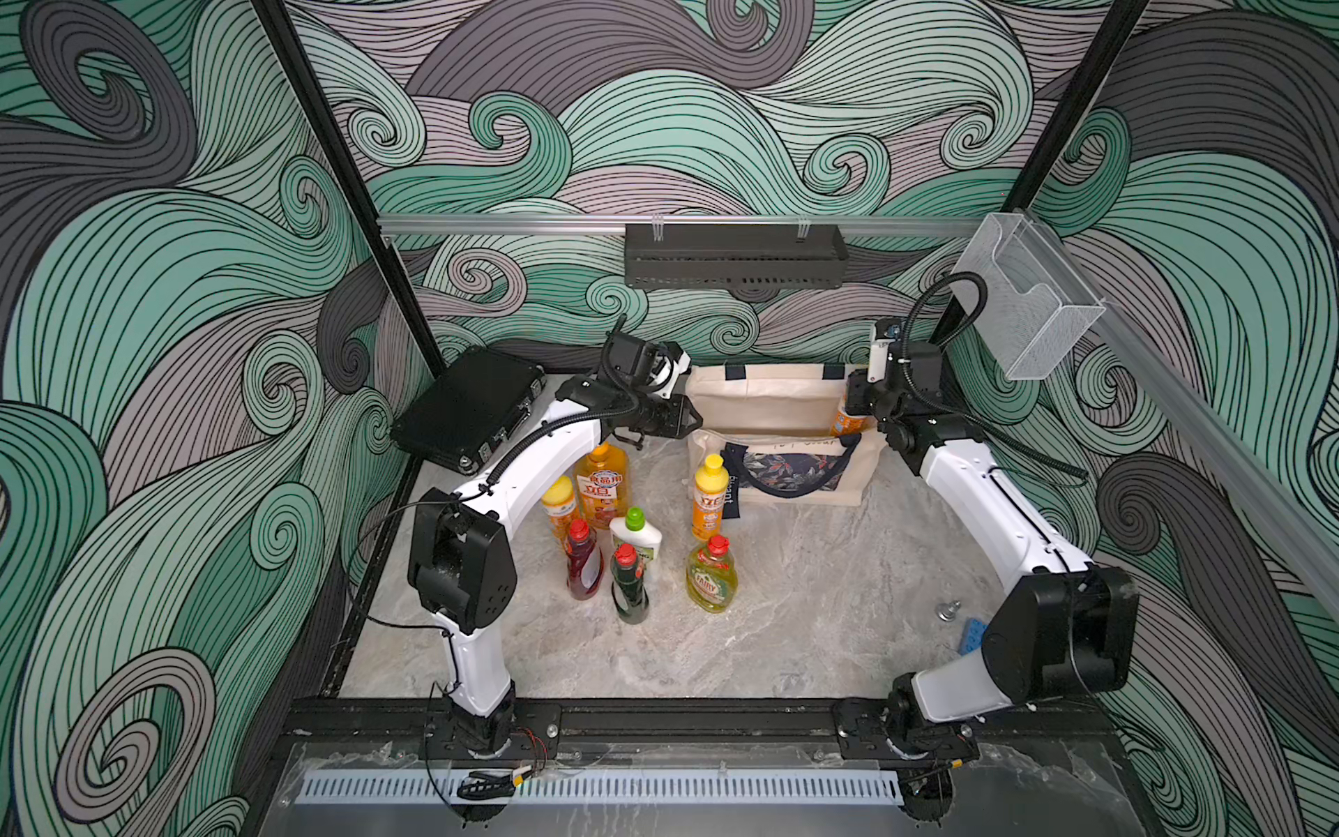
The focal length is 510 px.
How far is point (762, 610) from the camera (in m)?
0.87
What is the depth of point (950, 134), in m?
0.86
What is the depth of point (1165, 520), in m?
0.68
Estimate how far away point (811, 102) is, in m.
0.83
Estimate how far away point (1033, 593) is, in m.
0.42
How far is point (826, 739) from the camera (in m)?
0.75
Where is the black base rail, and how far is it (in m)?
(545, 732), 0.746 m
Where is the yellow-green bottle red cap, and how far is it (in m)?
(713, 579), 0.789 m
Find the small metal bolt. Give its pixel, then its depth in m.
(946, 612), 0.848 m
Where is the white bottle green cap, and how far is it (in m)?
(633, 529), 0.785 m
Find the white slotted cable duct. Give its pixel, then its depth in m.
(451, 787), 0.708 m
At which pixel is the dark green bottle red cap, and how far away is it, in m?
(632, 601), 0.775 m
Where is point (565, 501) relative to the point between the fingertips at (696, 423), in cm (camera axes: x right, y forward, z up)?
-21.0, -5.2, -12.2
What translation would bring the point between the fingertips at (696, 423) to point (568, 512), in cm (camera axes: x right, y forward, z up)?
-21.0, -2.6, -14.3
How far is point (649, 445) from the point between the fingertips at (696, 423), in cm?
27.4
